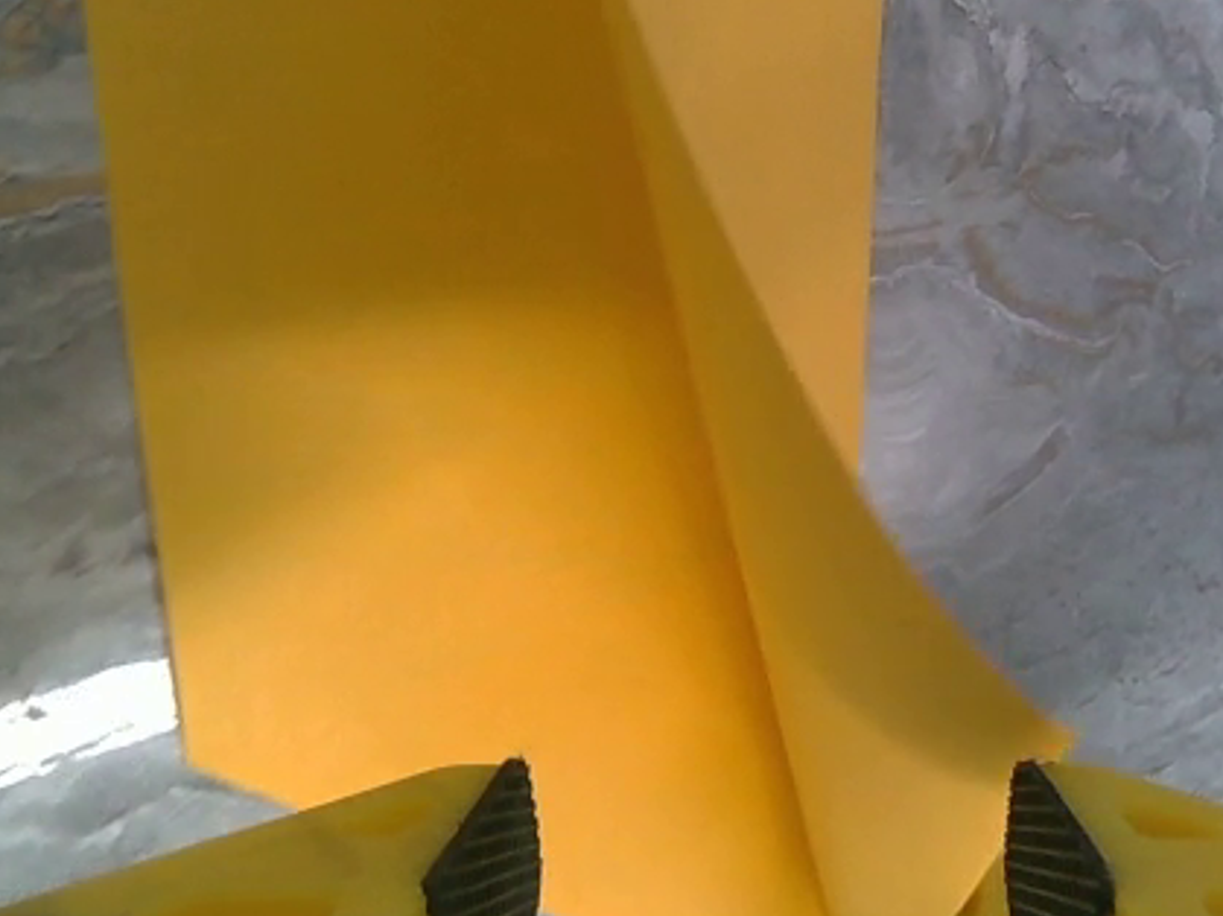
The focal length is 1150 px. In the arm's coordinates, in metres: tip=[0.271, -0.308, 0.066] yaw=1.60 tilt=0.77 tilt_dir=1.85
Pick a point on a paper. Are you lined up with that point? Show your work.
Paper: pixel (485, 27)
Going straight down, the gripper lands at: (456, 612)
Gap right in the image ≈ 0.007 m
Gap up in the image ≈ 0.064 m
Image right, in the arm's axes = (cos(yaw), sin(yaw)) = (cos(1.60), sin(1.60)) = (-0.029, 1.000)
Image up, in the arm's axes = (-sin(yaw), cos(yaw)) = (-1.000, -0.029)
Move = gap right · image right + gap up · image up = 0.007 · (-0.029, 1.000) + 0.064 · (-1.000, -0.029) = (-0.064, 0.005) m
Target = tip + move = (0.271, -0.308) + (-0.064, 0.005) = (0.207, -0.303) m
Length of the move = √((-0.064)² + 0.005²) = 0.064 m
Lined up (within 0.02 m)? 0.064 ≥ 0.02, so no
